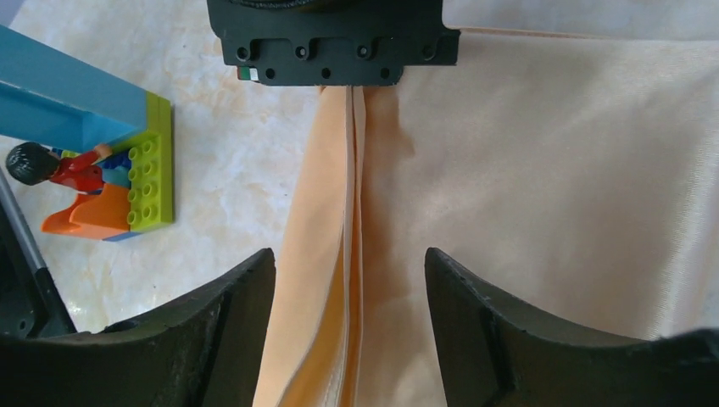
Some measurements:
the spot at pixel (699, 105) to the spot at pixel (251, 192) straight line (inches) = 9
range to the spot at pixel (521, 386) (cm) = 6
